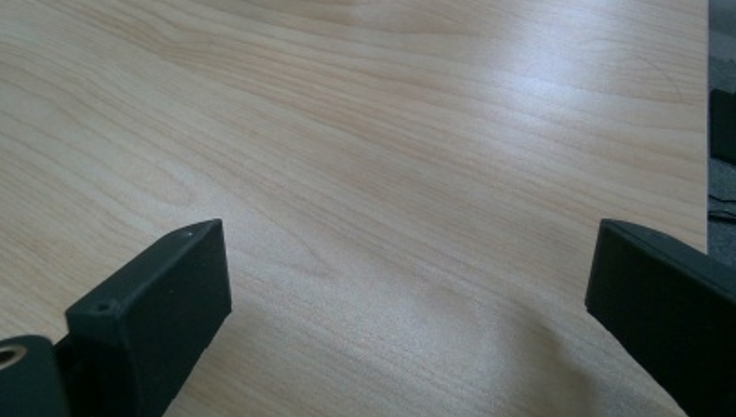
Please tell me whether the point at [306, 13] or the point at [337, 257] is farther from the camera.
The point at [306, 13]
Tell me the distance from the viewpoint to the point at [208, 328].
7.7 cm
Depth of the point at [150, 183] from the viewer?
12.4 cm
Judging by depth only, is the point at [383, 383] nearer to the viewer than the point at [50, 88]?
Yes
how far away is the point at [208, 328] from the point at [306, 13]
15.0 cm
